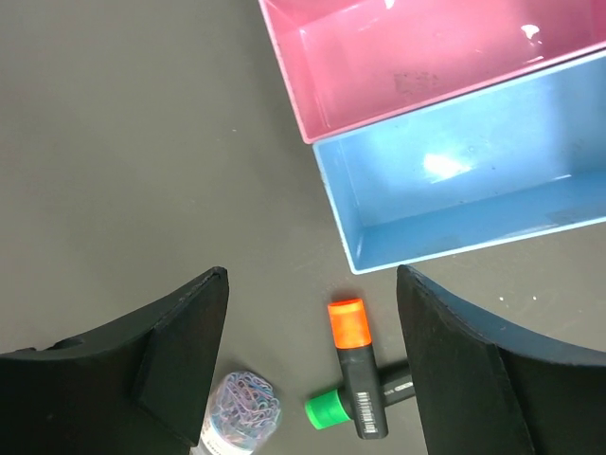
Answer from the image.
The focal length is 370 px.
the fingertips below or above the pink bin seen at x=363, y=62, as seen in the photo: below
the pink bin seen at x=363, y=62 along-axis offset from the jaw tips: 6in
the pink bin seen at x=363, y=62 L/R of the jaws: right
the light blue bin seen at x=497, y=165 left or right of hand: right
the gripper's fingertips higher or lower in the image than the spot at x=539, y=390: higher
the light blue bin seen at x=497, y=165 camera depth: 9in
